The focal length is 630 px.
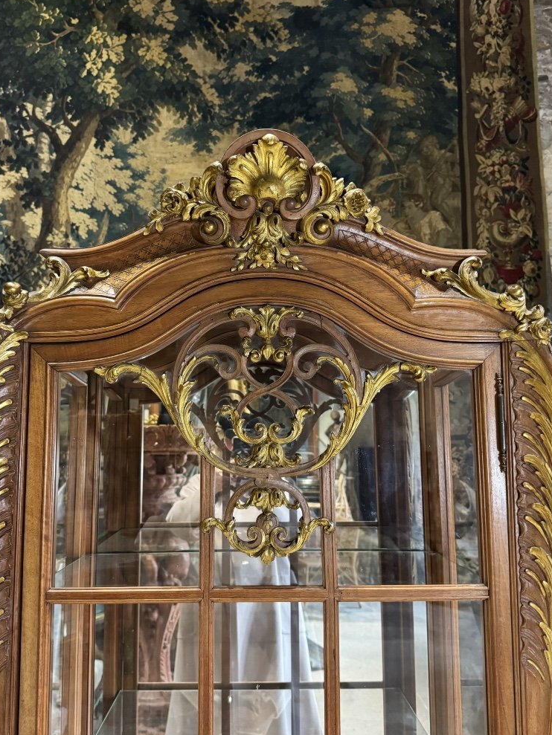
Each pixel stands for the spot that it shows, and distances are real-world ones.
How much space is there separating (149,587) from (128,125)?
127cm

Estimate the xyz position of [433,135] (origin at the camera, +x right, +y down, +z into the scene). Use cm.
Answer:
(42, -63, 171)

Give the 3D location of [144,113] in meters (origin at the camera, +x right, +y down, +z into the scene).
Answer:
(-0.36, -0.69, 1.70)

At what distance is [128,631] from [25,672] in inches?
6.7

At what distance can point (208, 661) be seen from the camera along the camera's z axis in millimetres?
936

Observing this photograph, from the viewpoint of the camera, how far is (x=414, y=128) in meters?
1.71

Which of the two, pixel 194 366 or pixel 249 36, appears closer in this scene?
pixel 194 366

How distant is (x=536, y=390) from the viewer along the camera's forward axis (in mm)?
936

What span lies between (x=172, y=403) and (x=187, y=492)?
15cm

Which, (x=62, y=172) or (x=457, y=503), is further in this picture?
(x=62, y=172)

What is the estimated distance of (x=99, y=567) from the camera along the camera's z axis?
0.96 metres

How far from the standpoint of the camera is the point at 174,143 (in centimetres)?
169

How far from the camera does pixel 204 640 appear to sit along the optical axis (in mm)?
934

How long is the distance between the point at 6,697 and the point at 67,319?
0.55 metres

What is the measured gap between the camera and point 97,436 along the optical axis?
38.9 inches

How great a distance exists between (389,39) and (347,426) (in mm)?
1266

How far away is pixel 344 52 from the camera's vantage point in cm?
172

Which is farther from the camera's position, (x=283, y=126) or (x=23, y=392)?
(x=283, y=126)

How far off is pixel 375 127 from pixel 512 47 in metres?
0.43

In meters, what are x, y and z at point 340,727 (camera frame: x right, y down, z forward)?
(0.10, 0.54, 0.94)

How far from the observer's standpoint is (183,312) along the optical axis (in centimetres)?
94
